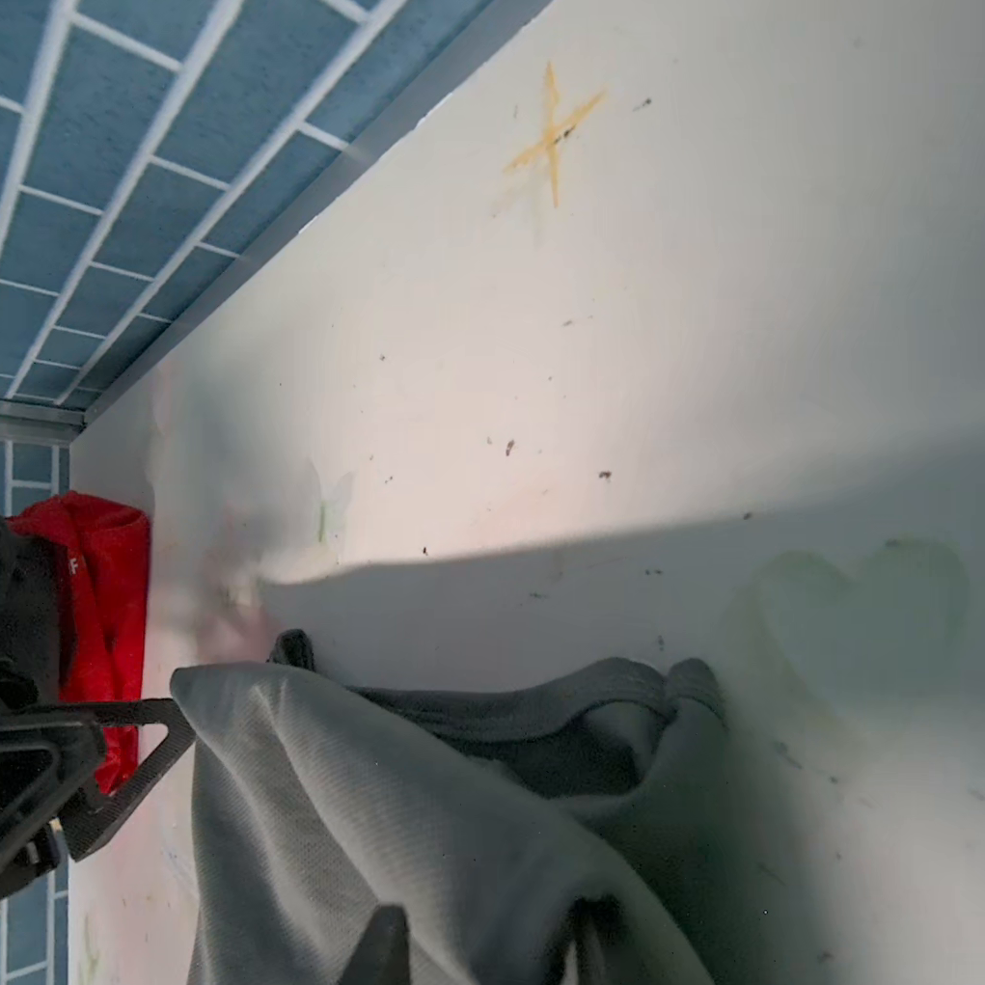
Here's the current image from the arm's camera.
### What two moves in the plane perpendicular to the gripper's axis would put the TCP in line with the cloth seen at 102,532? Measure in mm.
Shift 240 mm left and 85 mm down.

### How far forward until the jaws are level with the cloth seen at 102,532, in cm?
Roughly 32.5 cm.

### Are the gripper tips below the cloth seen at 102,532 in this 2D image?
Yes.

